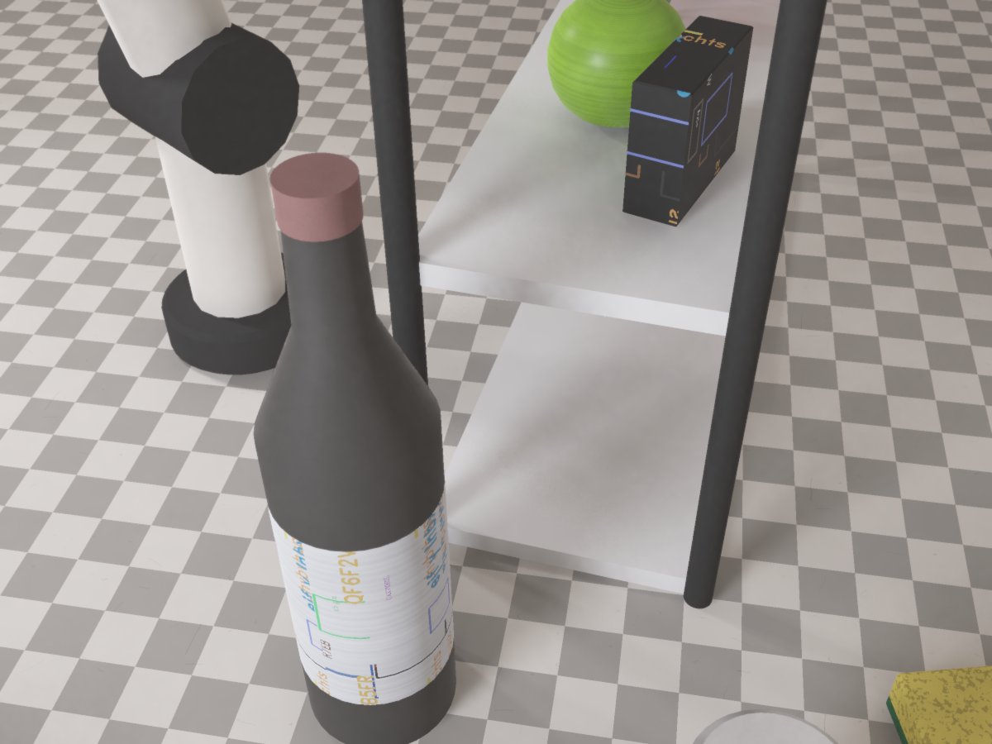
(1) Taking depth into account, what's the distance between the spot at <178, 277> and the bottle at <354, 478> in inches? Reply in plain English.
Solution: Straight-line distance, the spot at <178, 277> to the bottle at <354, 478>: 16.4 in.
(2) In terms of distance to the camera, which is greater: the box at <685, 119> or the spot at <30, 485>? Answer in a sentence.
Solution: Comparing the spot at <30, 485> and the box at <685, 119>, the more distant object is the spot at <30, 485>.
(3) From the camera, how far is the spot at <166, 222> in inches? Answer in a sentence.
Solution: The scene depth at the spot at <166, 222> is 35.4 in.
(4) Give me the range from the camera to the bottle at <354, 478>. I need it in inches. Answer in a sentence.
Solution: Looking through the camera, the bottle at <354, 478> is about 16.5 in away.
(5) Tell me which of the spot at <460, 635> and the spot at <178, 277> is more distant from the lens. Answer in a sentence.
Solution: Given the spot at <460, 635> and the spot at <178, 277>, the farther one from the lens is the spot at <178, 277>.
